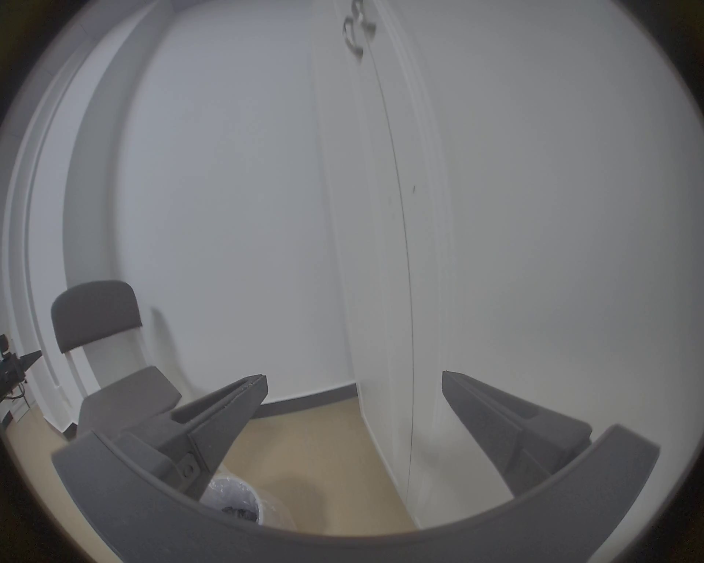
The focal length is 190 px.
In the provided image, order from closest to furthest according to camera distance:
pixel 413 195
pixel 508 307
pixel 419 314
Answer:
pixel 508 307, pixel 413 195, pixel 419 314

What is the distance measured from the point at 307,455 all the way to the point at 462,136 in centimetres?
94.8

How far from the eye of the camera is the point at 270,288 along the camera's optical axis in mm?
726

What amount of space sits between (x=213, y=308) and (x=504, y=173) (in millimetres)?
897

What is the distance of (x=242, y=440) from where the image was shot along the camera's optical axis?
0.626 meters

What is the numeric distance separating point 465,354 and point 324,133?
58.8 centimetres

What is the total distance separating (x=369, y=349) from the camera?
0.388m

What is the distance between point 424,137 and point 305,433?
0.999m

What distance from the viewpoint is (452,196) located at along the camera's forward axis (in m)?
0.117

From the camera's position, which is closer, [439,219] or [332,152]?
[439,219]

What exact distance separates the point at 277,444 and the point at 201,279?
29.99 inches

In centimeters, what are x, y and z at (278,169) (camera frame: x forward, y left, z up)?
(66.2, 29.7, 45.2)

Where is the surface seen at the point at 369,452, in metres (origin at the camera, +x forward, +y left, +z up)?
(0.575, -0.067, -0.649)

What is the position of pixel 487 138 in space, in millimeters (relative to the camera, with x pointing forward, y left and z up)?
(76, -76, 81)

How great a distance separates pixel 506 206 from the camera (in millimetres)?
81

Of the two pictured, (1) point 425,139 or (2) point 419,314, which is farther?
(2) point 419,314

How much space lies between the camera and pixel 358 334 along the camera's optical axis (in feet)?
1.540

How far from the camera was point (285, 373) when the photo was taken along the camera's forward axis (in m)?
0.786

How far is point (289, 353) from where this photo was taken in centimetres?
78.0

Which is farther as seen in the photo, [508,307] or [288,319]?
[288,319]

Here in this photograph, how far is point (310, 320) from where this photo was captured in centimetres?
78.7

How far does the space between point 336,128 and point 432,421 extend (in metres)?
0.529

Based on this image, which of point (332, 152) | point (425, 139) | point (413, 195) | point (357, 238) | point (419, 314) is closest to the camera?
point (425, 139)
